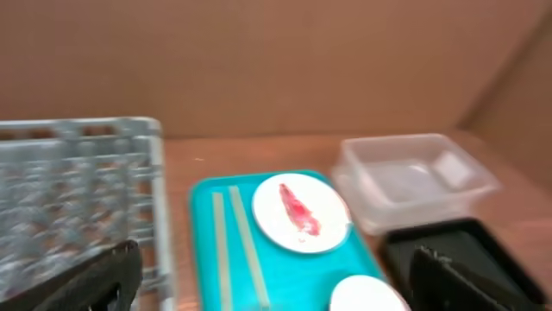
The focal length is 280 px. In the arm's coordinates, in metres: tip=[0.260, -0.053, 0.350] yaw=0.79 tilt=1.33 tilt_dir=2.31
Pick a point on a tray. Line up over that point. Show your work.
Tray: pixel (302, 276)
Going straight down, the gripper lands: below the picture
Offset right in the picture ≈ 0.121 m
Offset up in the picture ≈ 0.179 m
Picture right, in the arm's axes = (cos(yaw), sin(yaw)) = (cos(0.79), sin(0.79)) = (0.704, 0.710)
Picture up, in the arm's axes = (-sin(yaw), cos(yaw)) = (-0.710, 0.704)
Move = offset right · picture right + offset up · picture up = 0.121 · (0.704, 0.710) + 0.179 · (-0.710, 0.704) = (-0.042, 0.212) m
Goal = tip + move = (0.260, -0.053) + (-0.042, 0.212) = (0.218, 0.159) m
Length of the move = √((-0.042)² + 0.212²) = 0.216 m
Lined up before the move (within 0.02 m)? 0.216 ≥ 0.02, so no
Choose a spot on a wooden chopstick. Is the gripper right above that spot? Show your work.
Wooden chopstick: pixel (252, 256)
Going straight down, the gripper lands: below the picture
Offset right in the picture ≈ 0.033 m
Offset up in the picture ≈ 0.204 m
Picture right, in the arm's axes = (cos(yaw), sin(yaw)) = (cos(0.79), sin(0.79)) = (0.704, 0.710)
Picture up, in the arm's axes = (-sin(yaw), cos(yaw)) = (-0.710, 0.704)
Move = offset right · picture right + offset up · picture up = 0.033 · (0.704, 0.710) + 0.204 · (-0.710, 0.704) = (-0.122, 0.167) m
Goal = tip + move = (0.260, -0.053) + (-0.122, 0.167) = (0.138, 0.114) m
Length of the move = √((-0.122)² + 0.167²) = 0.207 m
Lined up (within 0.02 m)? 0.207 ≥ 0.02, so no
